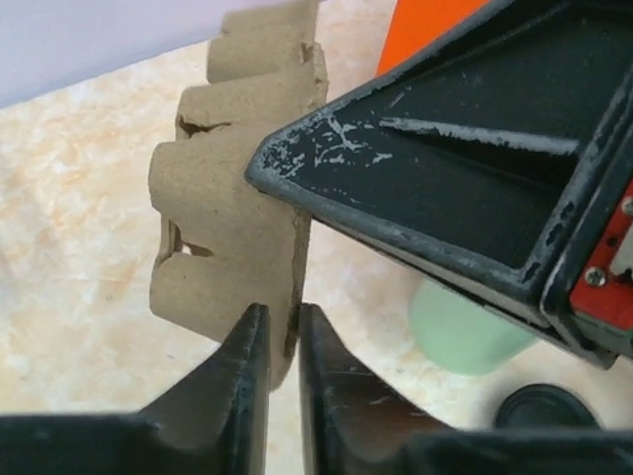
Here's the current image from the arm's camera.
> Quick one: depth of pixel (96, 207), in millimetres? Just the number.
569
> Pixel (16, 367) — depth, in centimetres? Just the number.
49.1
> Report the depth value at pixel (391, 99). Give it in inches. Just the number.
4.8
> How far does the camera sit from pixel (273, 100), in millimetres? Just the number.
157
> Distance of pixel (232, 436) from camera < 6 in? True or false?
true
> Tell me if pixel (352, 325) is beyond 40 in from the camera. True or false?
false
